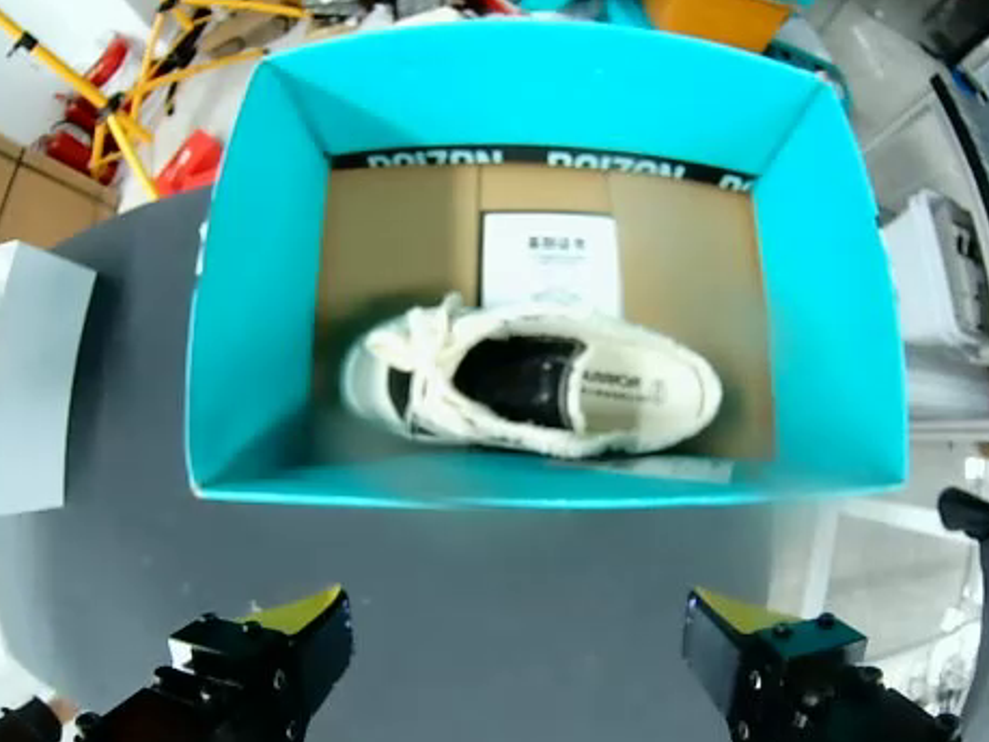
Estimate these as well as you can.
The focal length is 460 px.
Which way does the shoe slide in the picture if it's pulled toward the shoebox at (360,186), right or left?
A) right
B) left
B)
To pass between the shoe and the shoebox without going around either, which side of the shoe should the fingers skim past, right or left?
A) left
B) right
A)
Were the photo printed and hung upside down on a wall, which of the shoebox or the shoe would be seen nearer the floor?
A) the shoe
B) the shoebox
B)
